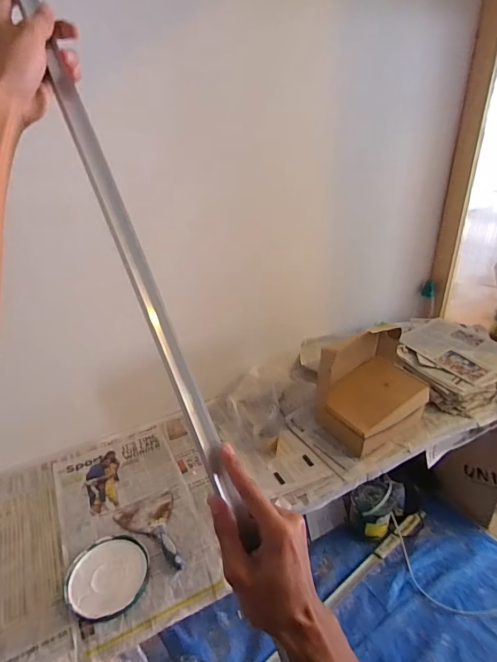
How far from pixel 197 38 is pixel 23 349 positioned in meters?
1.039

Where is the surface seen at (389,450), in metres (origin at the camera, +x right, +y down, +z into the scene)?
(0.414, 0.349, 1.163)

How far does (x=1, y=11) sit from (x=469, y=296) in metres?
1.756

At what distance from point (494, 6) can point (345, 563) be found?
212.6cm

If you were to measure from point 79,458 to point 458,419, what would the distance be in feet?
3.930

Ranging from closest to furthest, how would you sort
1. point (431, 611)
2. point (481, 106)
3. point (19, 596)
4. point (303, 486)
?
1. point (19, 596)
2. point (303, 486)
3. point (481, 106)
4. point (431, 611)

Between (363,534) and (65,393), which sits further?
(363,534)

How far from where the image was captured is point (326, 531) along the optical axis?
1.881 m

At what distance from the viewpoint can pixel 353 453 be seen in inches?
45.78

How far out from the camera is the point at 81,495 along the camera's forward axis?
1072 mm

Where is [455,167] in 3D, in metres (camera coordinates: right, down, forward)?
(0.777, -0.615, 1.493)

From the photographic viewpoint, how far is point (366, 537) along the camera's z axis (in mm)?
1793

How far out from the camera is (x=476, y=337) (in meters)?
1.536

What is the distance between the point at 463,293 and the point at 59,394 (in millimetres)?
1621

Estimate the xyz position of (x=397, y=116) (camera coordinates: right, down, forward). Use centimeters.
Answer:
(52.0, -74.8, 138.5)

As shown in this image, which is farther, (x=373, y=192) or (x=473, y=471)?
(x=473, y=471)

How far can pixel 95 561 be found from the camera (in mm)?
900

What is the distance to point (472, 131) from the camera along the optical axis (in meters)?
1.414

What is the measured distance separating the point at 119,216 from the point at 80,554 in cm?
86.9

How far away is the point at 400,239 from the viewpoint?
1.625m

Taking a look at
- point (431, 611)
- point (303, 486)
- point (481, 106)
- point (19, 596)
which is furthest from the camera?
point (431, 611)

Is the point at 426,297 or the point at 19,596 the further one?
the point at 426,297

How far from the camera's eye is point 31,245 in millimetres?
1180
